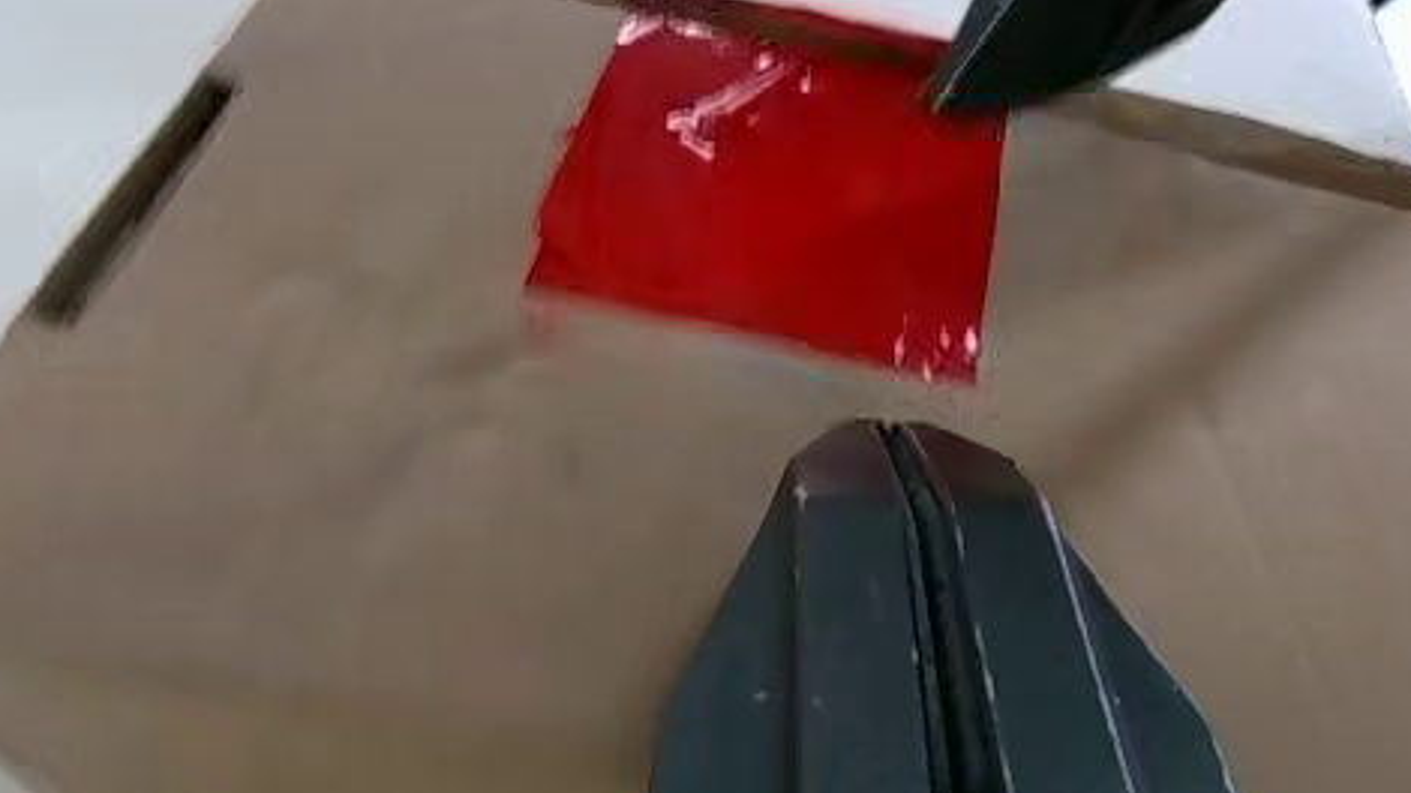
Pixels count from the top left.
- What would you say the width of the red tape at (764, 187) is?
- 1.8 inches.
